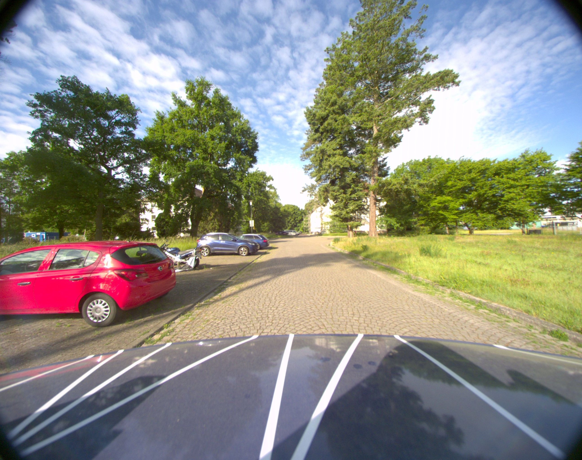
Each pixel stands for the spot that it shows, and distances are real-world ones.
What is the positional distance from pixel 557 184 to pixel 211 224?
54.7m

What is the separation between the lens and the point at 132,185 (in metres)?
22.6

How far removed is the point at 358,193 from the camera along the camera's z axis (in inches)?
960

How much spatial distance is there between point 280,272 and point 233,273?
2107 mm

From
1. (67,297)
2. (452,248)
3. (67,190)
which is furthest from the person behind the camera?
(67,190)

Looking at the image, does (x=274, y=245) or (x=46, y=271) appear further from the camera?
(x=274, y=245)

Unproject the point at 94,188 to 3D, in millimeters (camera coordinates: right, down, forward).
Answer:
(-18821, -4149, 19457)

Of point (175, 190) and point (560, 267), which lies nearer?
point (560, 267)

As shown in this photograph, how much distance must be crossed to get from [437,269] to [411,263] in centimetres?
119

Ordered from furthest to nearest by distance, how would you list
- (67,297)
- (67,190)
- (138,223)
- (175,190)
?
(175,190)
(138,223)
(67,190)
(67,297)

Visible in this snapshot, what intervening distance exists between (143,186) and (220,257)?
16946 mm

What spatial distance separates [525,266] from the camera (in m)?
7.41

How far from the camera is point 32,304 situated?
3434 millimetres

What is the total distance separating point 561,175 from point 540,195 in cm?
461

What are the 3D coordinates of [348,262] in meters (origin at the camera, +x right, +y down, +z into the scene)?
(2.90, 1.56, 10.46)

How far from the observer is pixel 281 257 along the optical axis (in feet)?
43.3

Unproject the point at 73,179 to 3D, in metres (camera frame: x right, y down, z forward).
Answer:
(-19.66, -4.74, 18.37)

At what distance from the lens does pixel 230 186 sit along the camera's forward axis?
104ft

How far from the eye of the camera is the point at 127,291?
3651mm

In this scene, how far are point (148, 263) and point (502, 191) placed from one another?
3577 centimetres

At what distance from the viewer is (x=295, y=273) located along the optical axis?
7.79 m

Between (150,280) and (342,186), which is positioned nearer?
(150,280)

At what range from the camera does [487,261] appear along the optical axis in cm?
863
